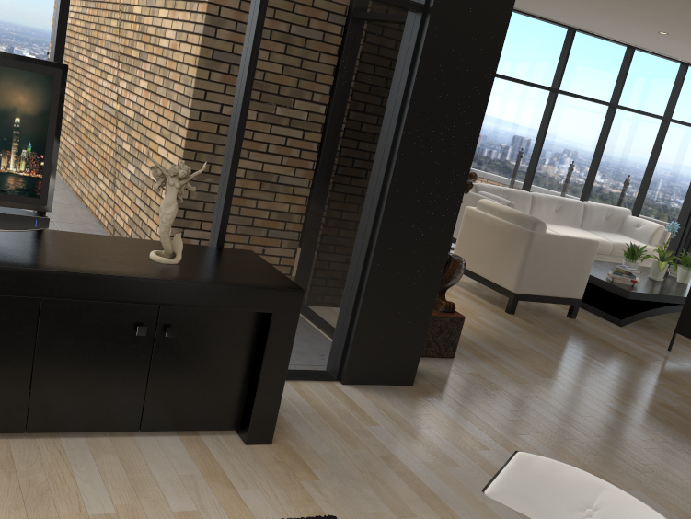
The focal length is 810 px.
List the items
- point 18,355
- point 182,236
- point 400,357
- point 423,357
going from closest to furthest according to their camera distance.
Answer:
1. point 18,355
2. point 182,236
3. point 400,357
4. point 423,357

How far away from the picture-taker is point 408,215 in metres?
4.44

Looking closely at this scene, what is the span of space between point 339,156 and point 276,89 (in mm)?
495

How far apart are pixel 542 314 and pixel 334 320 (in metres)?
3.48

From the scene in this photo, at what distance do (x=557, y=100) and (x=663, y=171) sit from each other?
2.22 metres

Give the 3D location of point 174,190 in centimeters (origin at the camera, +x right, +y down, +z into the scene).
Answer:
(-70, -28, 335)

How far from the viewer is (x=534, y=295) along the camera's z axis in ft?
23.8

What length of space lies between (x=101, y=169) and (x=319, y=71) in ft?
3.82

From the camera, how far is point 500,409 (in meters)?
4.75

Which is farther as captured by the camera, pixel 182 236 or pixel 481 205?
pixel 481 205

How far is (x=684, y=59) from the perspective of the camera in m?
10.3

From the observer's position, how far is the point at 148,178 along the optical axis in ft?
12.5

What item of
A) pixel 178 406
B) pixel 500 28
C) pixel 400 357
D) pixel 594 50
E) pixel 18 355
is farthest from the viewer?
pixel 594 50

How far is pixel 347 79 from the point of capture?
4155 millimetres

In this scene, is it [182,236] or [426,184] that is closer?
[182,236]

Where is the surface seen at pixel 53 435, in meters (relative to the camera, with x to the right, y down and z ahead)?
(-1.20, 0.72, 3.25)

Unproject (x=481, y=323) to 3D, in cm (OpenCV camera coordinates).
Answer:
(111, 52, 664)

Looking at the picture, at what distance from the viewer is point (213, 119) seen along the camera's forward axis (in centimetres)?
389

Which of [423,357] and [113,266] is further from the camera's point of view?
[423,357]

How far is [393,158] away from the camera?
4.32 m

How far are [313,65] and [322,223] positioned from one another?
797 mm

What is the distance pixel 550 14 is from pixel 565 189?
2.30 m

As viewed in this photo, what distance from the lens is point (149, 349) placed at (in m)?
3.30
